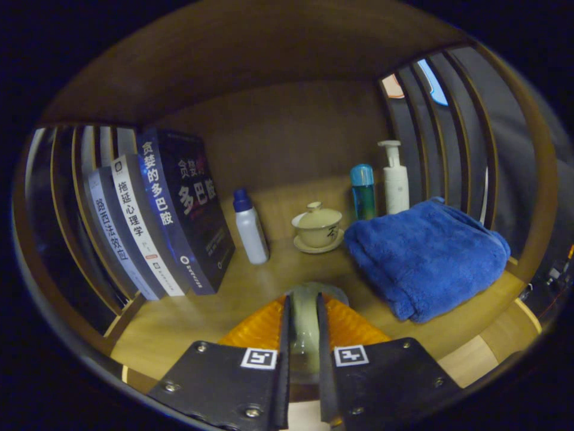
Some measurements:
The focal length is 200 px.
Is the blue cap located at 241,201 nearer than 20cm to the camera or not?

no

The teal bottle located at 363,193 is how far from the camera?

Roughly 29.0cm.

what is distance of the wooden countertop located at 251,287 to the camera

Around 24.5cm.

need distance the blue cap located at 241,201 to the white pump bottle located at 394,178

Close to 25.8cm.

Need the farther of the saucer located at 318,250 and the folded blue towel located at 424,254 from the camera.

Probably the saucer.

